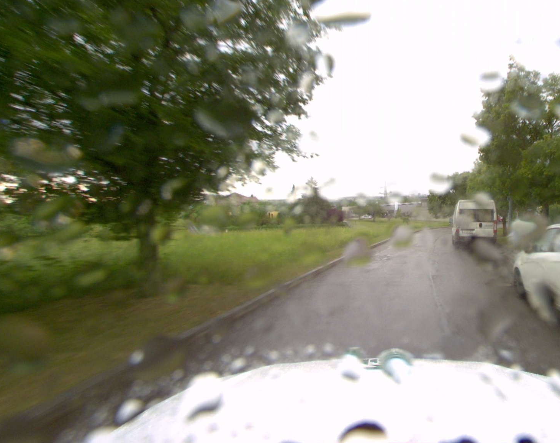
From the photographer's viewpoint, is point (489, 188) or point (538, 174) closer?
point (538, 174)

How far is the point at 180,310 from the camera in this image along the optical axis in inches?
247

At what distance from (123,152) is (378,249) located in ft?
47.6

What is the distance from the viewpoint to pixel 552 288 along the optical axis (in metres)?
4.67

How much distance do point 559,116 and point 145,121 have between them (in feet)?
23.7

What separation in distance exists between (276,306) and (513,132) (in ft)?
34.2

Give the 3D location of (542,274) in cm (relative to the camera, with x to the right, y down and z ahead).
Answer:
(406, 83, 501)

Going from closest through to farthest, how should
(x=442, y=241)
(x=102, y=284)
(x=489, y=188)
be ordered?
1. (x=102, y=284)
2. (x=489, y=188)
3. (x=442, y=241)

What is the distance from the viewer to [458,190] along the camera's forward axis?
7070 cm

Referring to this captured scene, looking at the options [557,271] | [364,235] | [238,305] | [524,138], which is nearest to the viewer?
[557,271]

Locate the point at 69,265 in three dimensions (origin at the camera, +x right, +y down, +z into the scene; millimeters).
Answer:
(-4075, 887, 8892)

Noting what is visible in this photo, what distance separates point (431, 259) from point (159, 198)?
968 centimetres

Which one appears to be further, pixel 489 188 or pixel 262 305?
pixel 489 188

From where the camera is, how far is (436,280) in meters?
8.65

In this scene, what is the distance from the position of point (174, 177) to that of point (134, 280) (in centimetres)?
254

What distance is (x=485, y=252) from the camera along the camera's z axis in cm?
1490

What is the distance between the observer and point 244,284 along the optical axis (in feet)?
28.9

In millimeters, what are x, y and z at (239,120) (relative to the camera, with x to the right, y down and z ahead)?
(-670, -1895, 7441)

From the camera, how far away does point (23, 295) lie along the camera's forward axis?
24.8 ft

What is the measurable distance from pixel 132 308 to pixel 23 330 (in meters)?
1.29

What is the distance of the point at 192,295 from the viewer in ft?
24.0

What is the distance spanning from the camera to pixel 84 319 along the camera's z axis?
6169 millimetres

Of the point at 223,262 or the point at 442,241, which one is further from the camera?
the point at 442,241
